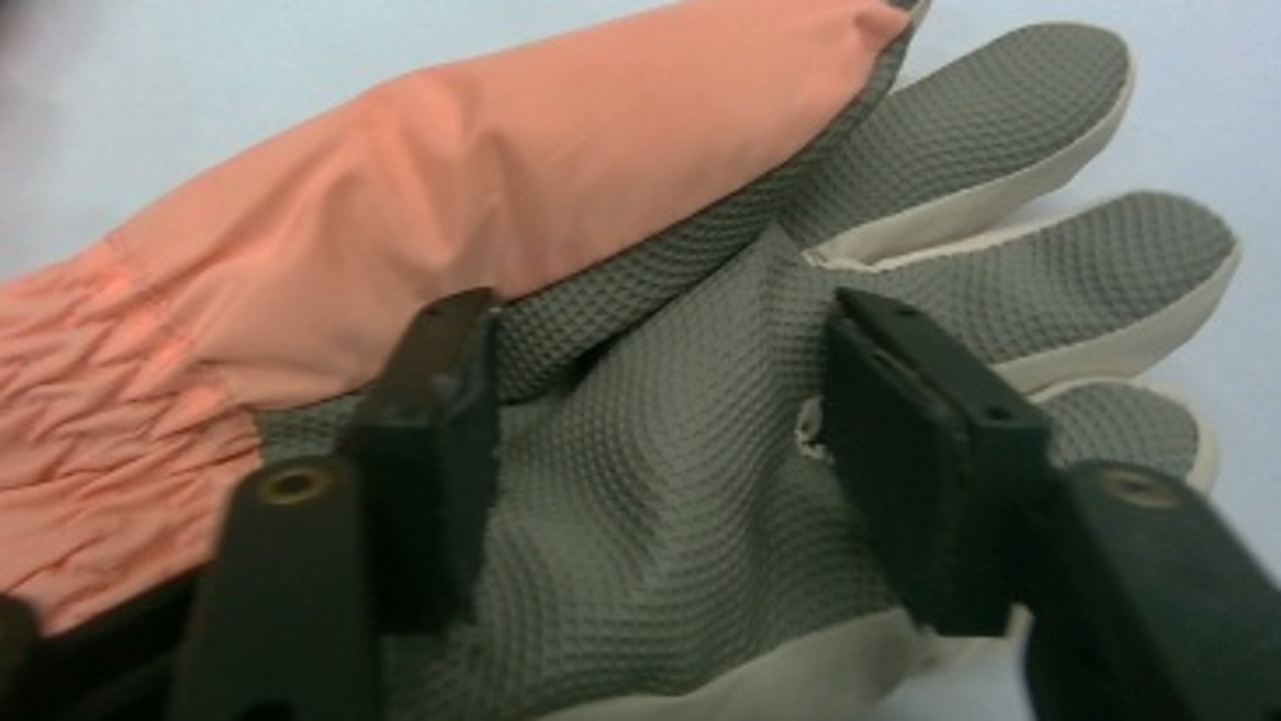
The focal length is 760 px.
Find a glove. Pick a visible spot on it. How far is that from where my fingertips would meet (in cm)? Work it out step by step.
Where the fingertips would meet: pixel (657, 351), depth ≈ 11.2 cm
Glove: pixel (684, 596), depth ≈ 8.3 cm
Forward = object depth − fingertip depth = 8.3 − 11.2 = -2.9 cm
Right of the fingertips ≈ 0.1 cm
Down from the fingertips ≈ 2.5 cm
Straight-line distance = √(forward² + right² + down²) = √((-2.9)² + 0.1² + 2.5²) = 3.8 cm
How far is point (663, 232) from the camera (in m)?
0.101
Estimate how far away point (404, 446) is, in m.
0.068
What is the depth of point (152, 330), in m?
0.098
